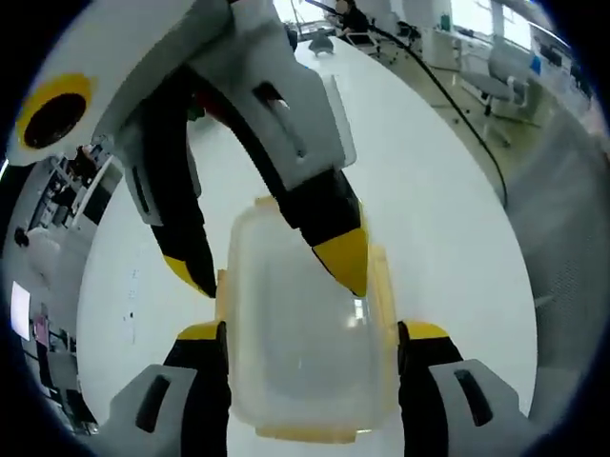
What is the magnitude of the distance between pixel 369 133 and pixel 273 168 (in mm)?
278

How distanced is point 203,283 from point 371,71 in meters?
0.637

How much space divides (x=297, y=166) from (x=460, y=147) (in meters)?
0.313

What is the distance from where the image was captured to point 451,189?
20.4 centimetres

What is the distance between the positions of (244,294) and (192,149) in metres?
0.435

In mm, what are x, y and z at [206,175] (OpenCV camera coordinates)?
(-201, -101, 341)

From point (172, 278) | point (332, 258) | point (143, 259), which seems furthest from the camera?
point (143, 259)

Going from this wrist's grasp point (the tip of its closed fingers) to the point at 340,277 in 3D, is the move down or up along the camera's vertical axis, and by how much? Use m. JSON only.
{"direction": "up", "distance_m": 0.027}

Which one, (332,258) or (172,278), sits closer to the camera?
(332,258)

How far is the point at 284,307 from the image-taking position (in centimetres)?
18.8

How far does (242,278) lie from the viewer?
215mm

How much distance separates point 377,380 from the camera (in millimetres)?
133

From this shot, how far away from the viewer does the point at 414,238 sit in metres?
0.190

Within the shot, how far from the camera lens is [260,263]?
21.9 cm

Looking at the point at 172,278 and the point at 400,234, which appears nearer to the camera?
the point at 400,234

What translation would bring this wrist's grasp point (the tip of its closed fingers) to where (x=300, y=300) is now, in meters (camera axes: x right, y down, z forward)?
(-0.008, 0.020, 0.064)

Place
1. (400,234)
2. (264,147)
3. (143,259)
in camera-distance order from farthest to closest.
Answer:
(143,259)
(400,234)
(264,147)

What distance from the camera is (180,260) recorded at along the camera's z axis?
3.83 inches

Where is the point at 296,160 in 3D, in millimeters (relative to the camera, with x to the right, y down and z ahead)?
(-5, -22, 63)

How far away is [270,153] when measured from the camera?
0.198 feet

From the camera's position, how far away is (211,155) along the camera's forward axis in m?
0.377

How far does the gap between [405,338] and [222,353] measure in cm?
8.3

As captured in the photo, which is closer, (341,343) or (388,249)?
(341,343)

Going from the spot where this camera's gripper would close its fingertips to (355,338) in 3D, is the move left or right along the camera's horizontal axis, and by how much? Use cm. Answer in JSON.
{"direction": "right", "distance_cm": 4.3}

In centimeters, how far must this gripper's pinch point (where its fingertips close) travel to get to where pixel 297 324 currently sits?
6.8

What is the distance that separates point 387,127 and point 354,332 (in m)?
0.302

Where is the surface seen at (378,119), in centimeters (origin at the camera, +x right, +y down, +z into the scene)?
(11.8, -19.0, 30.3)
